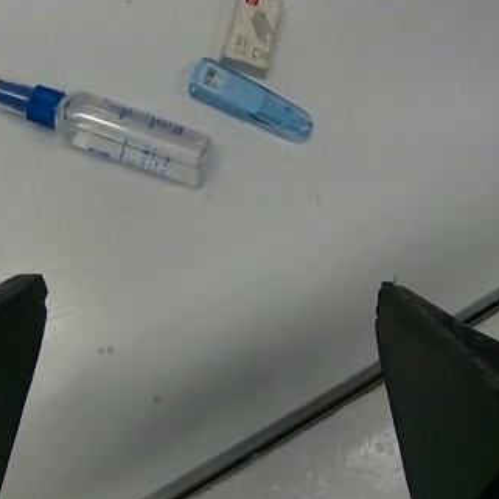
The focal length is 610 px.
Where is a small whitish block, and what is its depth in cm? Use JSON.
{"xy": [247, 48], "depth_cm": 39.1}
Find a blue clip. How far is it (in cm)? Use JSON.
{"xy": [223, 87], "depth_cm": 38.4}
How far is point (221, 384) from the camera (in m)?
0.359
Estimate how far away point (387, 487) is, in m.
0.363
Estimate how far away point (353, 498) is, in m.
0.357
